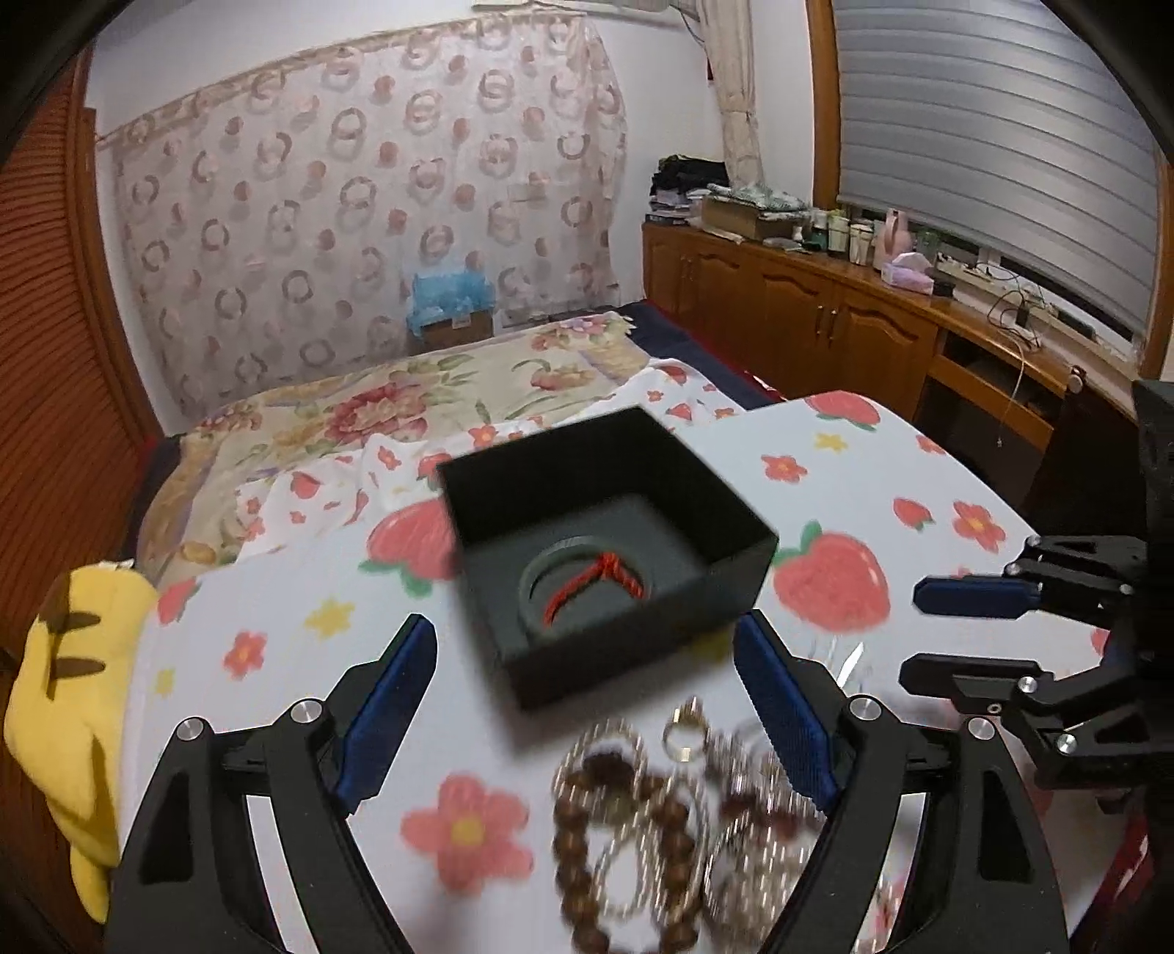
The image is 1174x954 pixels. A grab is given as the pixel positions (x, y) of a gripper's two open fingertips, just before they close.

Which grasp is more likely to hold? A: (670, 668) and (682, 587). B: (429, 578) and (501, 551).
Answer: B

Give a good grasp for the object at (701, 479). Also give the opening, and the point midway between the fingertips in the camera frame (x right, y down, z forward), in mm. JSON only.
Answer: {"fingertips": [[411, 555], [521, 558]], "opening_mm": 60, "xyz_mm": [-62, 29, 222]}

